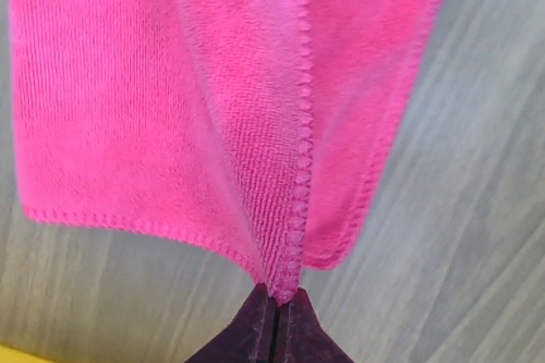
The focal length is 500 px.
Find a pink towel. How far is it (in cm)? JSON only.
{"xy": [212, 81], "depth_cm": 16.4}
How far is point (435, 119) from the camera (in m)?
0.187
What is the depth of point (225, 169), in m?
0.175
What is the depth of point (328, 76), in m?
0.174
